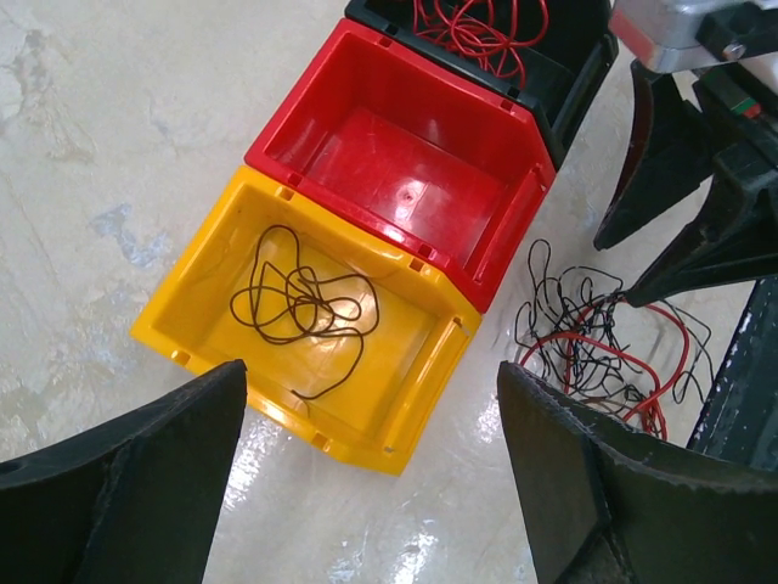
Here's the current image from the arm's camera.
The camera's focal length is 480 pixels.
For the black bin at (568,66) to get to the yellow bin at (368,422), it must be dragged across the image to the left.
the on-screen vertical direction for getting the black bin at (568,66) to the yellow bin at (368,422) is down
